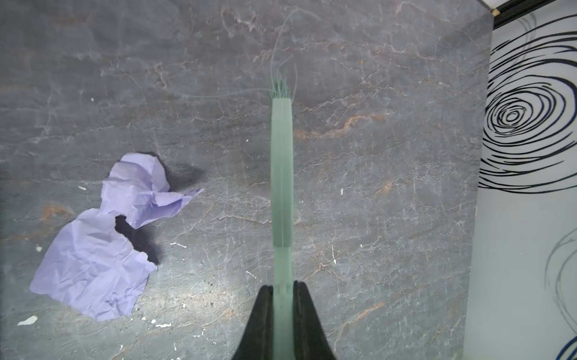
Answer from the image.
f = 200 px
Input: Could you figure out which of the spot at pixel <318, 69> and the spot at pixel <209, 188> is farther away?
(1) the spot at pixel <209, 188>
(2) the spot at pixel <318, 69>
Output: (2) the spot at pixel <318, 69>
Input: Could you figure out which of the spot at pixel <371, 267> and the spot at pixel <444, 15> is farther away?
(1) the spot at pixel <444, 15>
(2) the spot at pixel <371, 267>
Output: (1) the spot at pixel <444, 15>
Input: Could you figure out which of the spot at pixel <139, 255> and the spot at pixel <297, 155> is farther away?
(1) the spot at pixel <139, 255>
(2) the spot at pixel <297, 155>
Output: (2) the spot at pixel <297, 155>
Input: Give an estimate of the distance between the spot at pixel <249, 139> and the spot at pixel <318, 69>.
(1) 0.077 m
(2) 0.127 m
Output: (2) 0.127 m
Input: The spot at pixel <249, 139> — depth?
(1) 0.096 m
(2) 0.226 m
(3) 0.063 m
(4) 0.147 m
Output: (2) 0.226 m
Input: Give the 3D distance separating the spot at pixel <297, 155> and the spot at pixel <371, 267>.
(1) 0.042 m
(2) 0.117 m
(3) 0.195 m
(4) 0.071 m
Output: (3) 0.195 m
